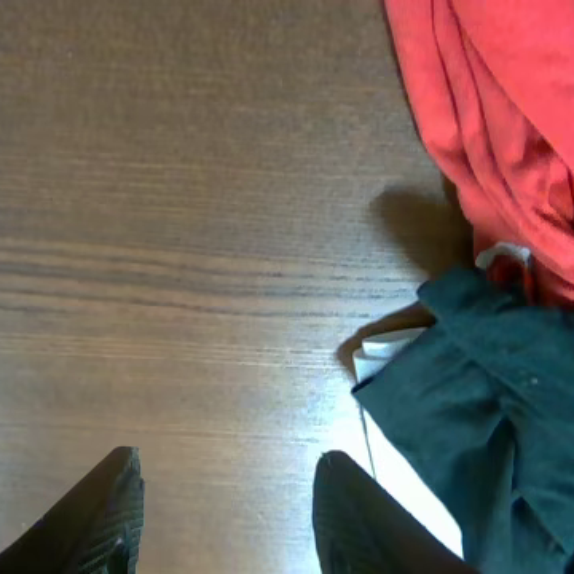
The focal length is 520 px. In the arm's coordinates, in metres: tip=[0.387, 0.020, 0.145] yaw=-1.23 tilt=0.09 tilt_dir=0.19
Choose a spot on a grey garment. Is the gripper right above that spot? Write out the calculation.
Grey garment: pixel (558, 413)
Going straight down, the gripper lands at: (223, 248)
Error right in the image ≈ 0.144 m
Error up in the image ≈ -0.060 m
Image right, in the arm's axes = (cos(yaw), sin(yaw)) = (cos(-1.23), sin(-1.23)) = (0.334, -0.942)
Image up, in the arm's axes = (-sin(yaw), cos(yaw)) = (0.942, 0.334)
Move = error right * image right + error up * image up = 0.144 * (0.334, -0.942) + (-0.060) * (0.942, 0.334) = (-0.008, -0.156) m
Goal = tip + move = (0.387, 0.020) + (-0.008, -0.156) = (0.379, -0.136) m
Distance to move = sqrt((-0.008)^2 + (-0.156)^2) = 0.156 m
Lined up (within 0.02 m)? 0.156 >= 0.02, so no
